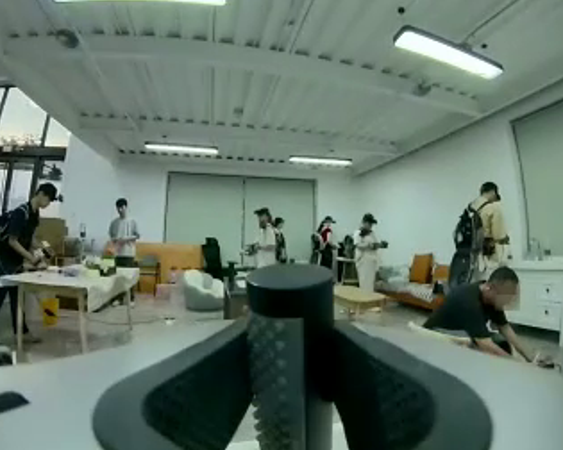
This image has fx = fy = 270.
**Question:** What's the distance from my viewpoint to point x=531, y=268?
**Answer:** Approx. 2.17 m.

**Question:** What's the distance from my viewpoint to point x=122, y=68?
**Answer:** Approx. 2.45 m.

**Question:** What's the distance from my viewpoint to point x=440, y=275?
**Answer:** Approx. 3.79 m.

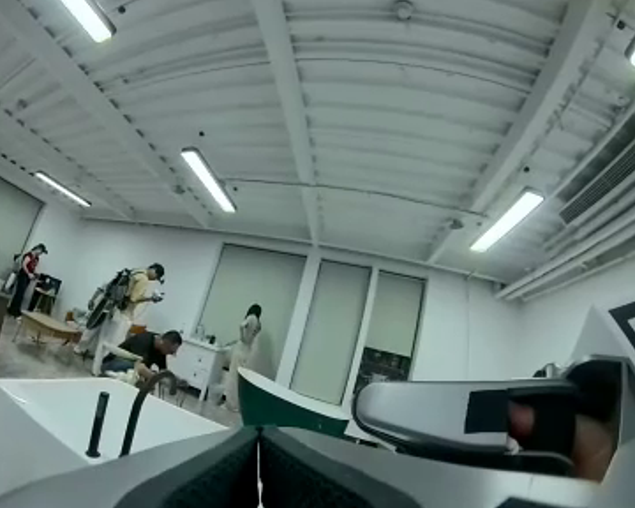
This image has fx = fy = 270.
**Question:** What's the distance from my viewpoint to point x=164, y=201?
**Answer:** Approx. 4.23 m.

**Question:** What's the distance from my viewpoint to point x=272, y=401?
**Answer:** Approx. 2.24 m.

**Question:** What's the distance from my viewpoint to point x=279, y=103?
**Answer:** Approx. 2.18 m.

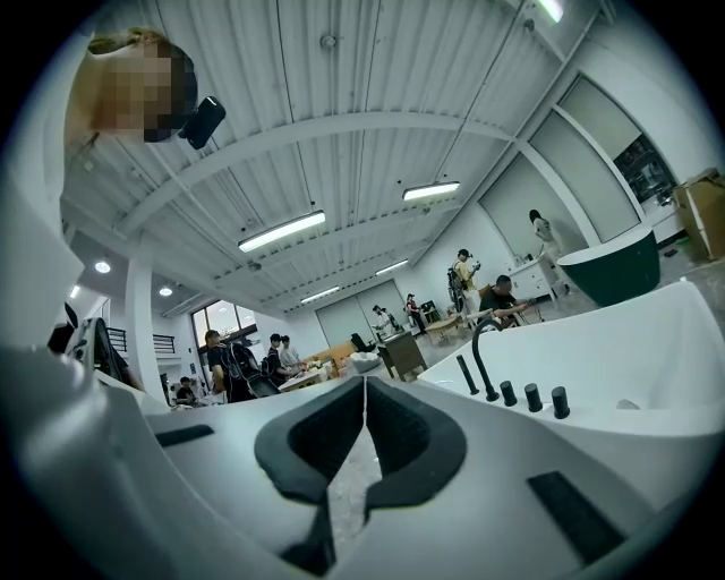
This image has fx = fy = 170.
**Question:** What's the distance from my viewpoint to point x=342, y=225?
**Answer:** Approx. 3.03 m.

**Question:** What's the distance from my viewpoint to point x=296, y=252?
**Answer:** Approx. 2.88 m.

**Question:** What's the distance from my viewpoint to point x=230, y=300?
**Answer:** Approx. 3.11 m.

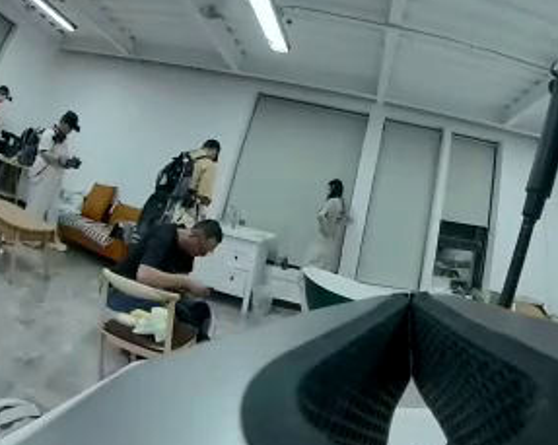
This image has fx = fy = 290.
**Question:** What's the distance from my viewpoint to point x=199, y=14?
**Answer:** Approx. 2.58 m.

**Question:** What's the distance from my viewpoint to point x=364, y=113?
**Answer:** Approx. 3.59 m.

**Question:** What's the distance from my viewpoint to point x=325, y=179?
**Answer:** Approx. 3.74 m.

